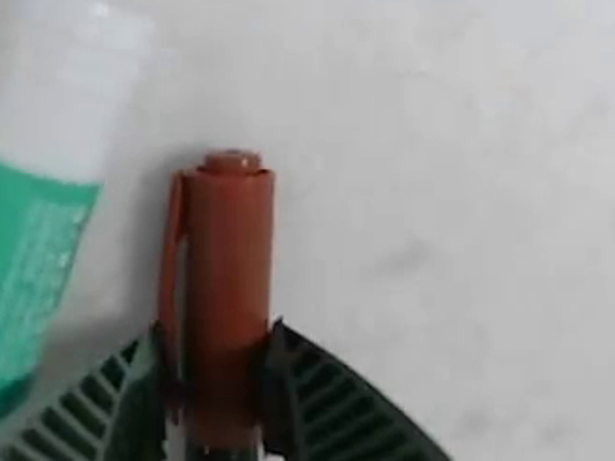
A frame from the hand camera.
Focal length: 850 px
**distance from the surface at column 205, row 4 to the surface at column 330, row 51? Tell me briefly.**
It comes to 2.0 centimeters.

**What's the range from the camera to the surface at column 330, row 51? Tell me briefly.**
The depth is 13.0 centimeters.

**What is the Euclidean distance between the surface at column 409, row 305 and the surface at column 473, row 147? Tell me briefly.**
Approximately 2.8 centimeters.

